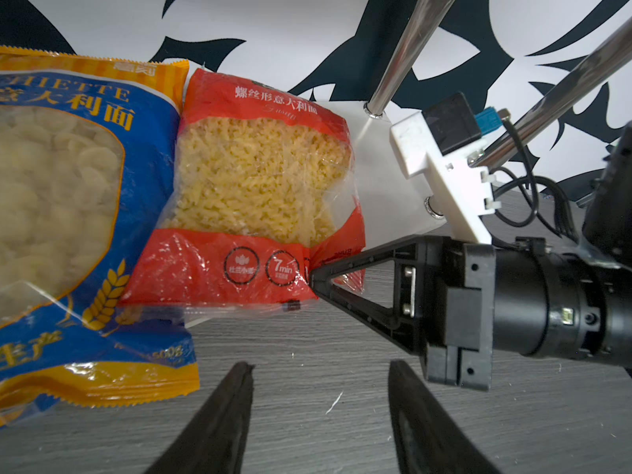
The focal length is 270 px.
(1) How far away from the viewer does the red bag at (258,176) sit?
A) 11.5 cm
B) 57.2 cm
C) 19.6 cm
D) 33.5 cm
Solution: C
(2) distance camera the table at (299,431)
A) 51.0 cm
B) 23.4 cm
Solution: B
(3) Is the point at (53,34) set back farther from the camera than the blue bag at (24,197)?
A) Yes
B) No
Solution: A
